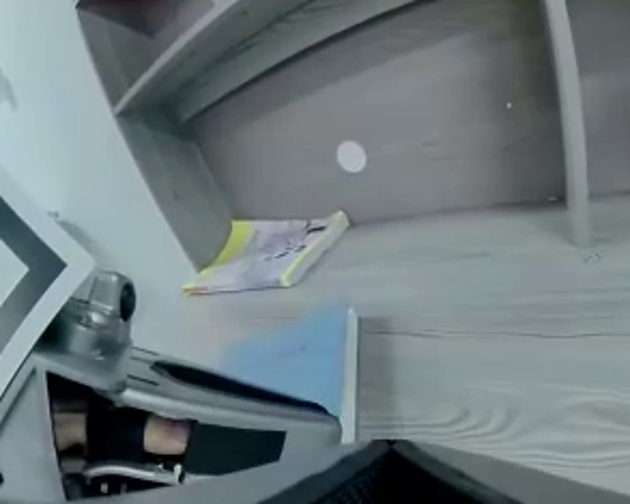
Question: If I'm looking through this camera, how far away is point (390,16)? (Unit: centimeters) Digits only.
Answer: 35.2

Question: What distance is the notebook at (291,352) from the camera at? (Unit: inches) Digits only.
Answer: 11.9

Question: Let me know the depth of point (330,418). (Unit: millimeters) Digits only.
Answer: 144

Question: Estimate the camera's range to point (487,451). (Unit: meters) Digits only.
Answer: 0.137

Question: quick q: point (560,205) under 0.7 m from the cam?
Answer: yes

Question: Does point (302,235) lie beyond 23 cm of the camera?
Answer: yes

